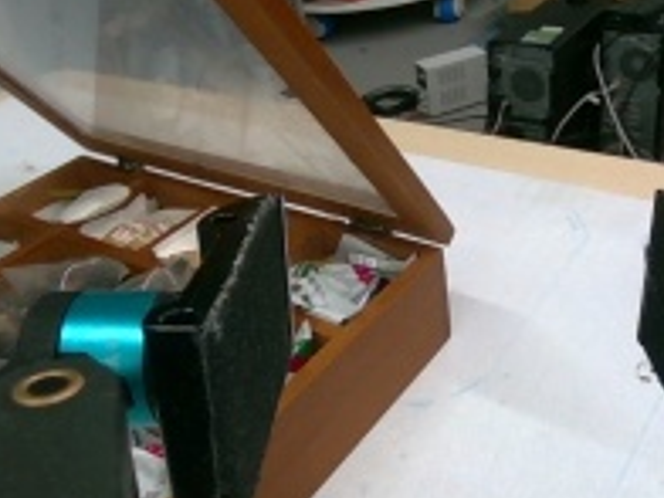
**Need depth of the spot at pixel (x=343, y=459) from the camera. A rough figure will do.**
12 inches.

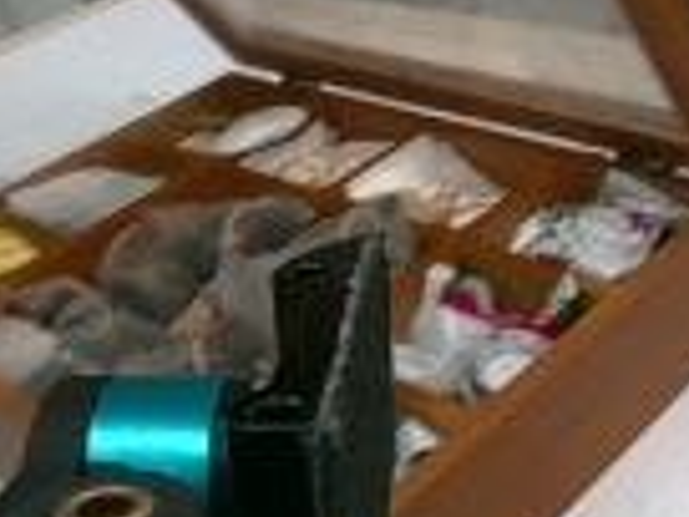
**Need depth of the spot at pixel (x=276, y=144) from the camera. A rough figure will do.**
17 inches.

